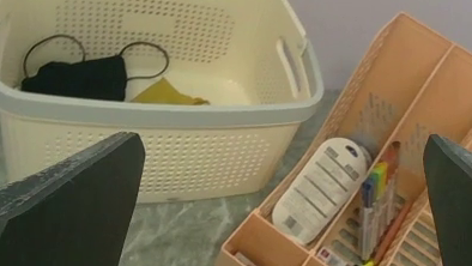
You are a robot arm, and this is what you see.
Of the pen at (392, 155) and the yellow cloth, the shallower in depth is the pen.
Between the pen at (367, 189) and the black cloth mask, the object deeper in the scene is the black cloth mask.
